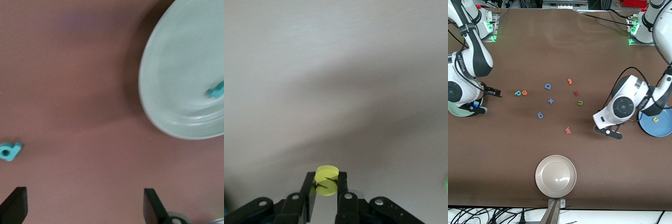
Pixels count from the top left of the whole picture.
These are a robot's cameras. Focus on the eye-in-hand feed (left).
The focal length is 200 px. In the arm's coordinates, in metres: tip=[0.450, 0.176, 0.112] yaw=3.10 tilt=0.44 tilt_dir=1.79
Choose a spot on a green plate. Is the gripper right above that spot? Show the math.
Green plate: at (182, 62)
Going straight down, the gripper lands at: (80, 119)
Gap right in the picture ≈ 0.124 m
Gap up in the picture ≈ 0.072 m
Picture right, in the arm's axes = (cos(yaw), sin(yaw)) = (cos(3.10), sin(3.10)) = (-0.999, 0.042)
Picture up, in the arm's axes = (-sin(yaw), cos(yaw)) = (-0.042, -0.999)
Move = gap right · picture right + gap up · picture up = 0.124 · (-0.999, 0.042) + 0.072 · (-0.042, -0.999) = (-0.127, -0.067) m
Target = tip + move = (0.450, 0.176) + (-0.127, -0.067) = (0.323, 0.109) m
Distance to move = √((-0.127)² + (-0.067)²) = 0.144 m
Lined up (within 0.02 m)? 0.144 ≥ 0.02, so no
